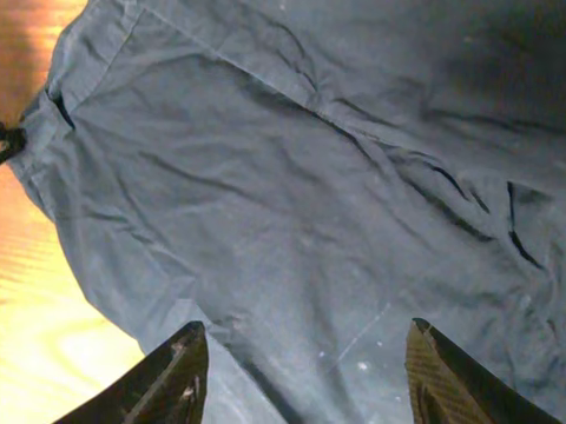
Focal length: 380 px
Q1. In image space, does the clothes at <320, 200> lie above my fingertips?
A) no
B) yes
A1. B) yes

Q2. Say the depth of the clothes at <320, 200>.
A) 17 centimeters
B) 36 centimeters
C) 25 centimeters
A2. C) 25 centimeters

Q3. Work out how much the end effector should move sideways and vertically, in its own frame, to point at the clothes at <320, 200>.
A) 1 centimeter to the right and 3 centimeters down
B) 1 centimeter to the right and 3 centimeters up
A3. A) 1 centimeter to the right and 3 centimeters down

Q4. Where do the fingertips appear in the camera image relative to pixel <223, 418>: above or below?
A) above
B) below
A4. A) above

